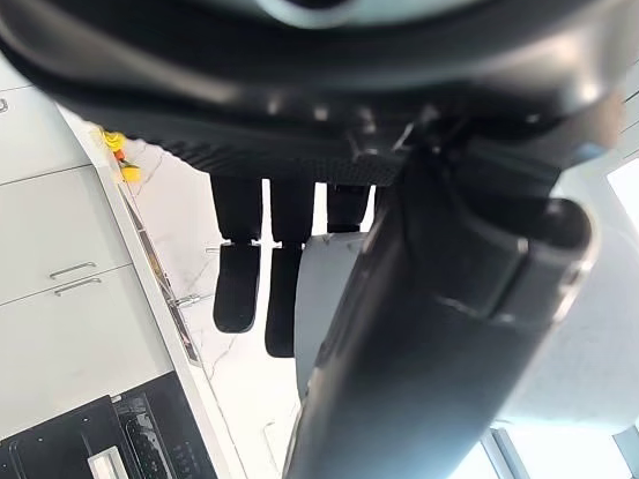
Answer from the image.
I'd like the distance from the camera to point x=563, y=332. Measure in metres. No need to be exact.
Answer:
0.11 m
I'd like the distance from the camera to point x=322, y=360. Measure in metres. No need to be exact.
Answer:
0.07 m
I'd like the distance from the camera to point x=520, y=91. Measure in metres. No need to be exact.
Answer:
0.05 m
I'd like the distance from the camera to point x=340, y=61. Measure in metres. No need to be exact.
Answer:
0.05 m
